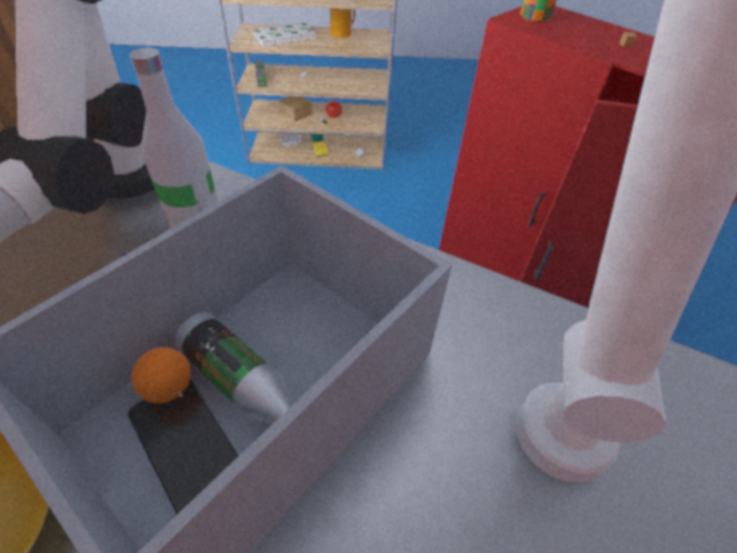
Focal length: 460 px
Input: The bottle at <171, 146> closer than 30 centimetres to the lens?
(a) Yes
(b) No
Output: b
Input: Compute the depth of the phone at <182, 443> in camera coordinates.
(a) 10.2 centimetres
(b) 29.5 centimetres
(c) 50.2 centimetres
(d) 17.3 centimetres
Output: c
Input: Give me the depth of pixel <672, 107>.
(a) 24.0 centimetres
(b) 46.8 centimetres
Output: a
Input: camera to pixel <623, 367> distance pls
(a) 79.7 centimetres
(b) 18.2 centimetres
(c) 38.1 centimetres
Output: c
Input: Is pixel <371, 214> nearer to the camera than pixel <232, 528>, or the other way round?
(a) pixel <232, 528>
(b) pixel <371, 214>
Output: a
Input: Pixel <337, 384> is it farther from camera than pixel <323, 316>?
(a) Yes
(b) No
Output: b
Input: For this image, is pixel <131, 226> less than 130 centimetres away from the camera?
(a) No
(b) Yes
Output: b
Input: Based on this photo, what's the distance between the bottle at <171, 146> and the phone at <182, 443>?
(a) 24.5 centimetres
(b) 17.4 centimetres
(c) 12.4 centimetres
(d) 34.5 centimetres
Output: d
